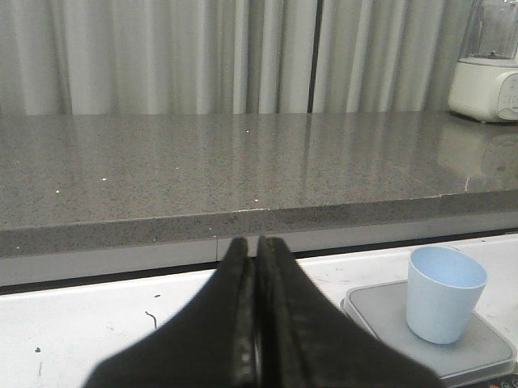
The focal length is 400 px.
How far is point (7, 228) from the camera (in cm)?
50.6
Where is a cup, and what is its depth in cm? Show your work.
Position in the image: (445, 314)
Endpoints: (418, 335), (456, 251)
Apparent size = sqrt((456 - 418)**2 + (335 - 251)**2) = 92 px
True size ~ 10.2 cm
Distance = focal length * true size / apparent size = 400 * 10.2 / 92 = 44.3 cm
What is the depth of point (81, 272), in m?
0.555
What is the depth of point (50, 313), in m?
0.502
